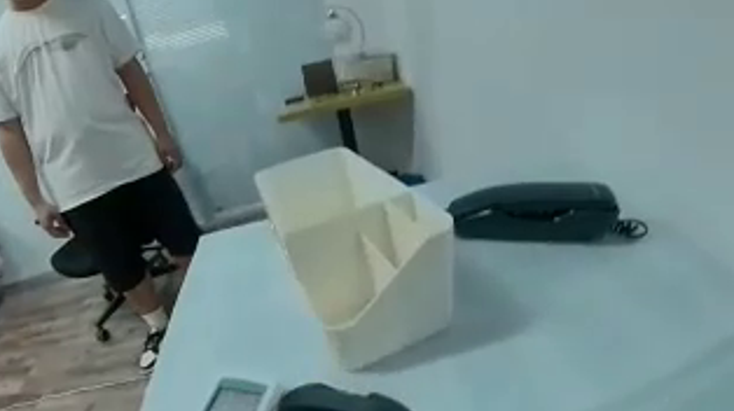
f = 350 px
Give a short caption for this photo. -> Desk organizer on a table, person standing nearby
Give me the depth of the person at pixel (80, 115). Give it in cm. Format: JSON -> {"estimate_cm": 85.1}
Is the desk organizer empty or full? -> Empty
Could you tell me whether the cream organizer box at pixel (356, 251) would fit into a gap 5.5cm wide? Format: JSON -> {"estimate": false}
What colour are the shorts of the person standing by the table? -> The shorts are black.
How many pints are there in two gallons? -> 16 pints
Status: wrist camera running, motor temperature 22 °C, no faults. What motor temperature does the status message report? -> The reported motor temperature is 22 °C.
